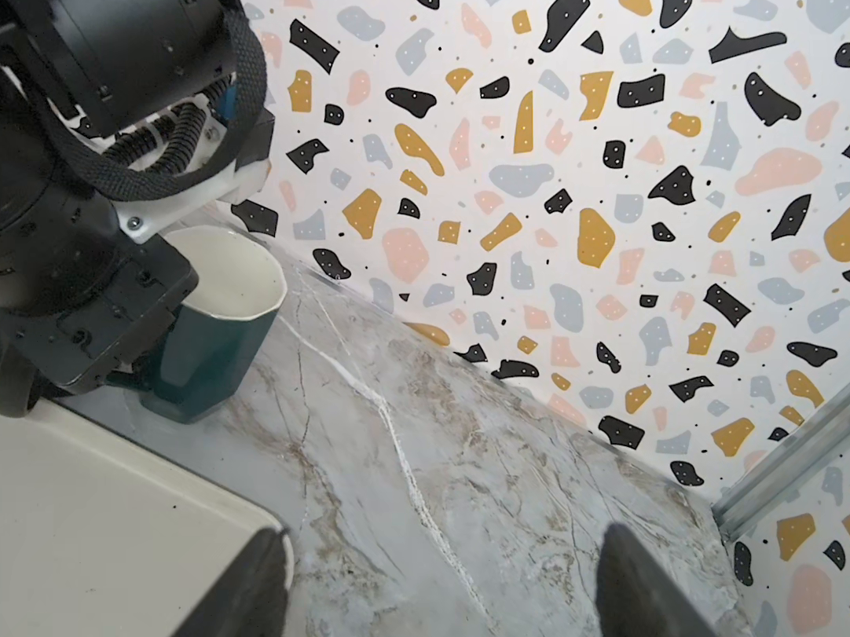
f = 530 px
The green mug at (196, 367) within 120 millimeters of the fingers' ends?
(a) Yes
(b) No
(b) No
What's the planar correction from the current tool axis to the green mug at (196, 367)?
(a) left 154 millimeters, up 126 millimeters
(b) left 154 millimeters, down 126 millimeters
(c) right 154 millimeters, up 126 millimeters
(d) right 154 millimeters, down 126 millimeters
(b) left 154 millimeters, down 126 millimeters
